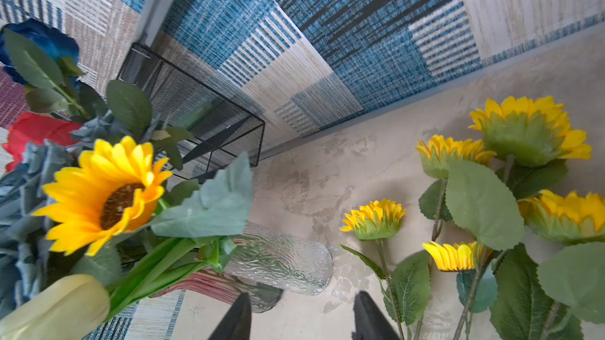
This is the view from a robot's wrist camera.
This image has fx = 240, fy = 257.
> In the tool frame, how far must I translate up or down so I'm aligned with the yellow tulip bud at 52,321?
0.029m down.
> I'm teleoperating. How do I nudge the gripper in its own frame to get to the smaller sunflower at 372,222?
0.093m right; 0.110m down; 0.199m forward.
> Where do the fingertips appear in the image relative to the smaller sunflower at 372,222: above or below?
Below.
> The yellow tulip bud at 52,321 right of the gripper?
No.
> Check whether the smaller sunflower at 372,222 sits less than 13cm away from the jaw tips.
No.
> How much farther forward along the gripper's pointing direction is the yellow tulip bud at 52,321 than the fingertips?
Roughly 0.013m.
